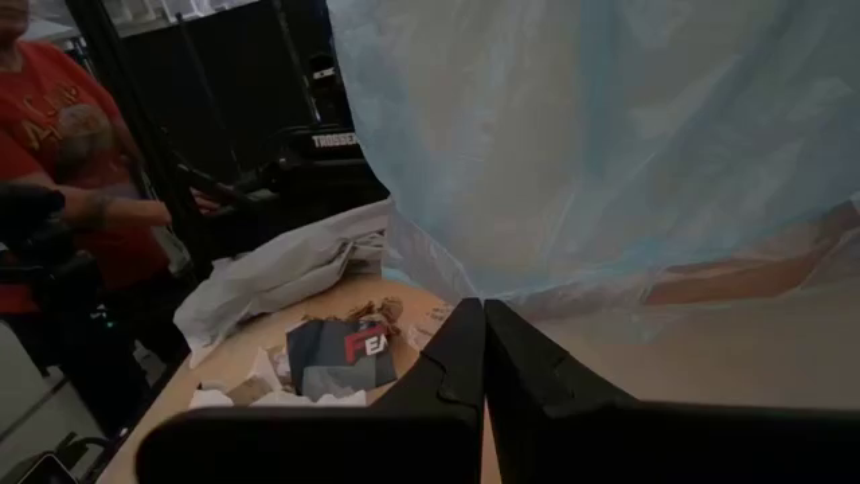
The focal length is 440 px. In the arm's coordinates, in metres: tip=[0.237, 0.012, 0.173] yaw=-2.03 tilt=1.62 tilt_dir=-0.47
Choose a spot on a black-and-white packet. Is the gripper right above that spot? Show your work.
Black-and-white packet: at (341, 356)
Where the gripper would land: below the image
Offset right in the image ≈ -0.147 m
Offset up in the image ≈ 0.274 m
Image right, in the arm's axes = (cos(yaw), sin(yaw)) = (cos(-2.03), sin(-2.03)) = (-0.443, -0.896)
Image up, in the arm's axes = (-sin(yaw), cos(yaw)) = (0.896, -0.443)
Move = offset right · image right + offset up · image up = -0.147 · (-0.443, -0.896) + 0.274 · (0.896, -0.443) = (0.311, 0.010) m
Goal = tip + move = (0.237, 0.012) + (0.311, 0.010) = (0.548, 0.022) m
Distance to move = √(0.311² + 0.010²) = 0.311 m
Lined up (within 0.02 m)? 0.311 ≥ 0.02, so no
